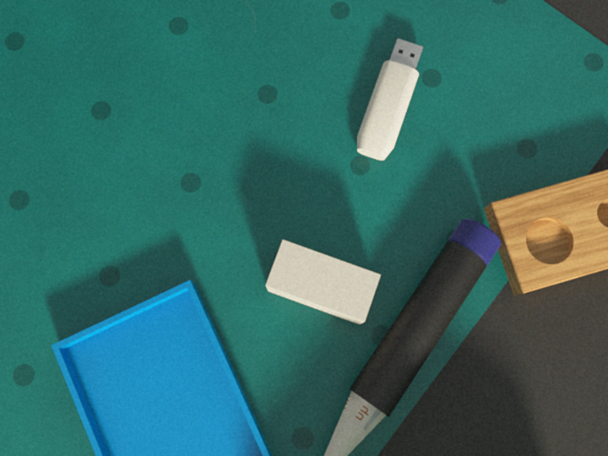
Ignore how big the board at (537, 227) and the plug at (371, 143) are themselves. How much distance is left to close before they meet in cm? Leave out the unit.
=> 4.6
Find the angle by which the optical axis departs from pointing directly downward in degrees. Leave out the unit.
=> 11
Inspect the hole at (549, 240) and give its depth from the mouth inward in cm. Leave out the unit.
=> 0.5
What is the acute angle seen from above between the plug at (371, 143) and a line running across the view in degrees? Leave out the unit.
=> 70
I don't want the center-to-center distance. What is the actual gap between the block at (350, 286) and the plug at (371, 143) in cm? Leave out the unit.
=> 5.0
